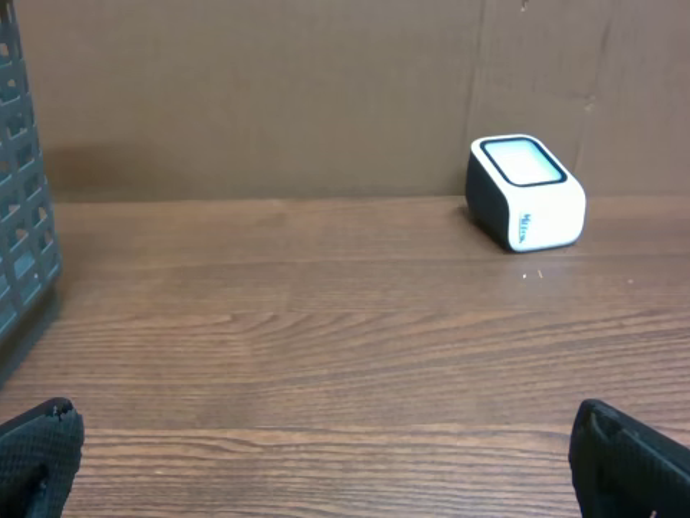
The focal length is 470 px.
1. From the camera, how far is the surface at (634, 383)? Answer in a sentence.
From the look of it, the surface at (634, 383) is 33.6 centimetres from the camera.
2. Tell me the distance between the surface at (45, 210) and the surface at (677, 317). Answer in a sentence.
A string stretched from the surface at (45, 210) to the surface at (677, 317) would measure 52.9 centimetres.
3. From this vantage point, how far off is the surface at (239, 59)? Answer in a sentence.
The distance between the camera and the surface at (239, 59) comes out to 54.9 centimetres.
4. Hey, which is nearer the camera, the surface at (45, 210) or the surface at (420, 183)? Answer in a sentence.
Out of the surface at (45, 210) and the surface at (420, 183), closest to the camera is the surface at (45, 210).
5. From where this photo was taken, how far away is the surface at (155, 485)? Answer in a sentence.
In camera coordinates, the surface at (155, 485) has a depth of 26.2 centimetres.
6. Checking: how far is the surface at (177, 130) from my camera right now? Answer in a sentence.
The depth of the surface at (177, 130) is 58.9 centimetres.
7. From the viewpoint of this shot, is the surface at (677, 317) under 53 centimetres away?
Yes.
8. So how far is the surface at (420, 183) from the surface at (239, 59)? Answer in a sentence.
The surface at (239, 59) lies at a distance from the surface at (420, 183) of about 27.4 centimetres.
